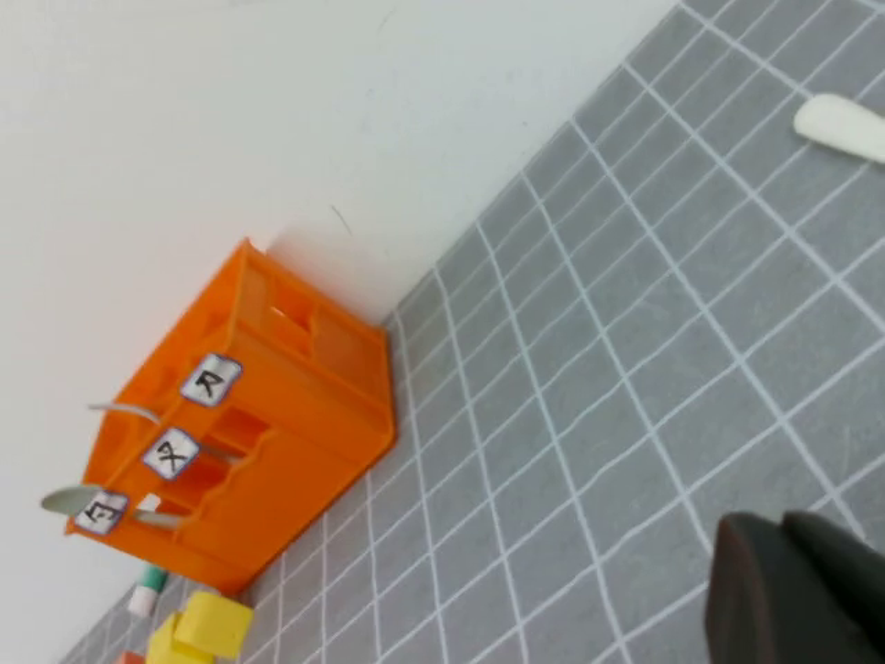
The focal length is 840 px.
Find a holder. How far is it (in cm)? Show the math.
Position in the image: (249, 430)
Edges: (134, 555), (346, 310)
Apparent size = √((346 - 134)² + (555 - 310)²) = 324 px
Real size ≈ 21.7 cm
Depth = focal length · real size / apparent size = 840 · 21.7 / 324 = 56.3 cm
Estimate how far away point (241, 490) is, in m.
0.545
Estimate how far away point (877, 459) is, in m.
0.288
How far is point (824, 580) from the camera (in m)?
0.095
